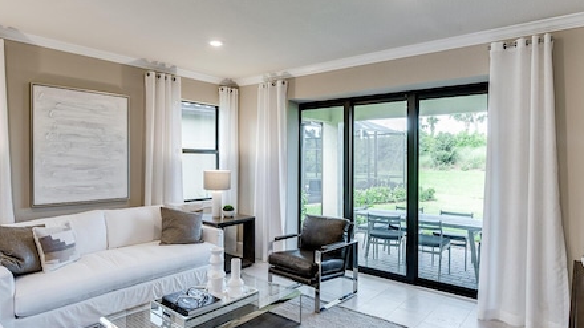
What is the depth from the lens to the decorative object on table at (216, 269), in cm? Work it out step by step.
Opposite edges: (218, 247), (215, 295)
Physical size across the line of sight: about 37.8 cm
Apparent size = sqrt((218 - 215)^2 + (295 - 247)^2) = 48 px
Focal length: about 380 px
Depth = focal length * physical size / apparent size = 380 * 37.8 / 48 = 299.2 cm
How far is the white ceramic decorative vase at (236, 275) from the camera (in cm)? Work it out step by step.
Opposite edges: (235, 257), (235, 296)
Physical size across the line of sight: about 30.8 cm
Apparent size = 296 - 257 = 39 px
Depth = focal length * physical size / apparent size = 380 * 30.8 / 39 = 300.1 cm
